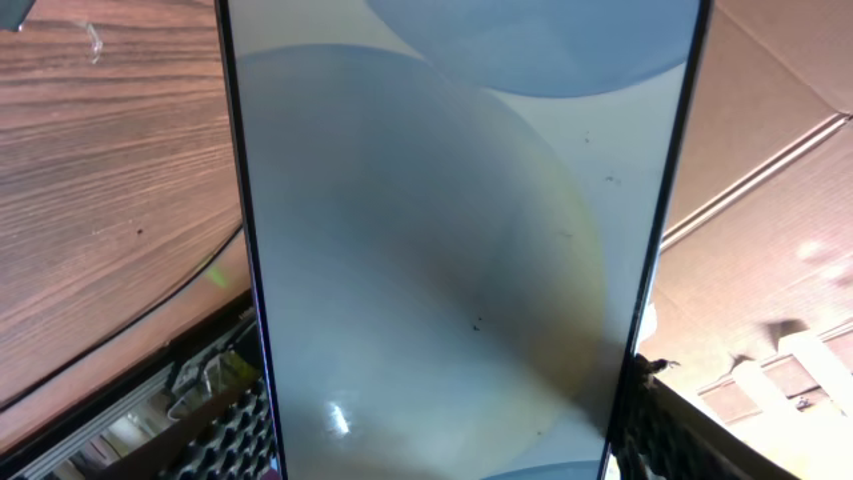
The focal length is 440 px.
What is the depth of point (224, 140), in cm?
25.3
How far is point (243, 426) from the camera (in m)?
0.077
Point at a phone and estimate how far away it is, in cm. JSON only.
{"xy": [457, 126], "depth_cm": 6.9}
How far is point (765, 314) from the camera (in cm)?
79.8
